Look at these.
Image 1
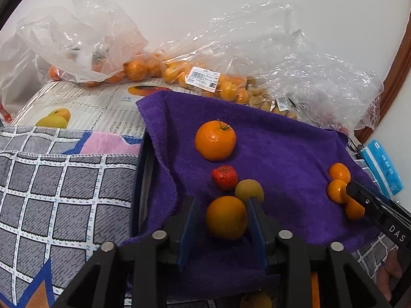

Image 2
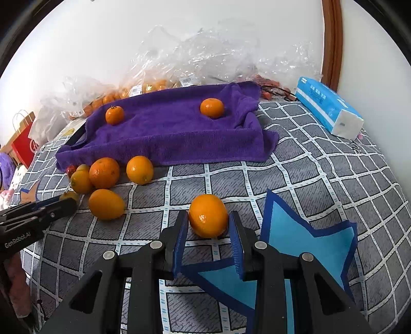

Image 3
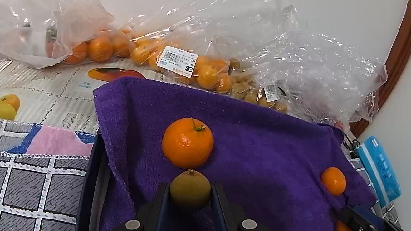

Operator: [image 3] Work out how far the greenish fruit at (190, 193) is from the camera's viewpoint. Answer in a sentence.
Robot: In camera coordinates, the greenish fruit at (190, 193) has a depth of 10.5 centimetres.
